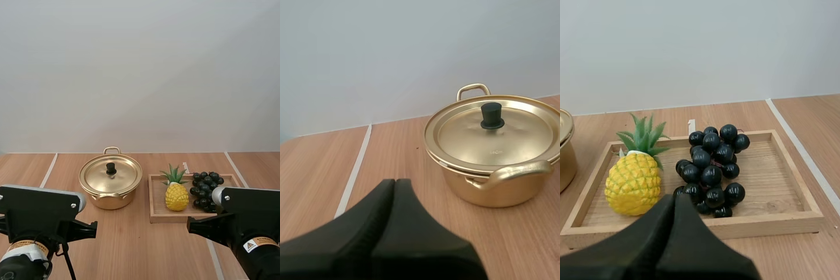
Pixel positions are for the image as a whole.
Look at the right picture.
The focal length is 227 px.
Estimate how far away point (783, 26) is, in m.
0.405
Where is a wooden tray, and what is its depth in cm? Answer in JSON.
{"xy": [794, 224], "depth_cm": 22.1}
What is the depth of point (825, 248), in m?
0.216
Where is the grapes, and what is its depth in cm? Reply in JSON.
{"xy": [712, 170], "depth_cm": 23.0}
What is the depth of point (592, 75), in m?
0.437
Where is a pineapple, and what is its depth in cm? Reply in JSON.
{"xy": [633, 183], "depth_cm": 22.1}
